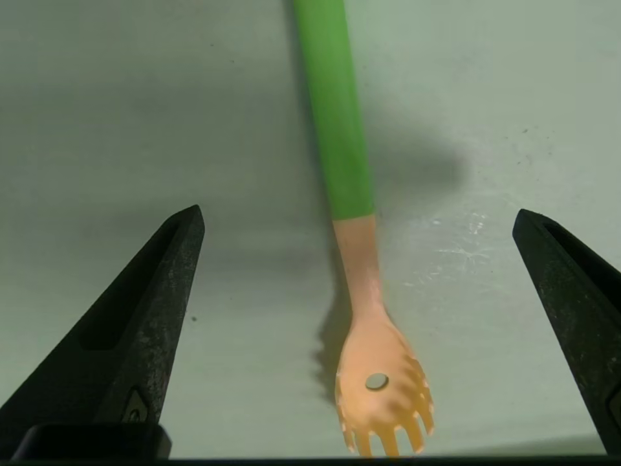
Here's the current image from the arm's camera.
**Question:** How far is the green handle at (337, 129) from where the picture was taken? Use inches. Number only.
**Answer:** 5.0

**Question:** Tell me how far into the scene the point at (359, 111) sits, measured from the camera. Use inches. Number only.
**Answer:** 5.0

**Question:** how far away is the point at (134, 382) from the camera in this shot
Use inches. Number only.
**Answer:** 3.0

**Question:** What's the distance from my viewpoint to the point at (228, 44)? Use inches. Number only.
**Answer:** 5.1

**Question:** what depth is the point at (275, 103) at
Use inches. Number only.
**Answer:** 5.4

